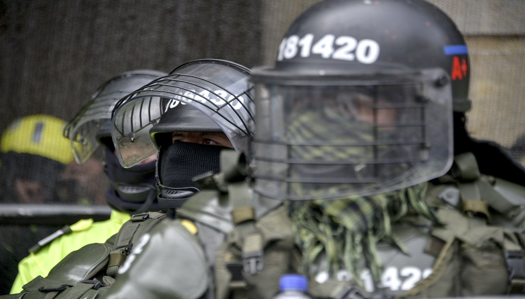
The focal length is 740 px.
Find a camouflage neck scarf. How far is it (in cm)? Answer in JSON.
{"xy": [353, 227], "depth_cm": 96.1}
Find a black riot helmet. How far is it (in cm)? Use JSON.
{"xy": [185, 112], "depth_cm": 140.3}
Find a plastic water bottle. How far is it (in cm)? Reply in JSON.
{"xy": [292, 287], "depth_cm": 89.7}
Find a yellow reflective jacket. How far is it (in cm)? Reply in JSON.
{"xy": [67, 246], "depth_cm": 167.7}
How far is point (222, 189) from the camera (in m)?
1.004
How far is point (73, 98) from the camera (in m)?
2.273
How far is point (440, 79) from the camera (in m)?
0.970
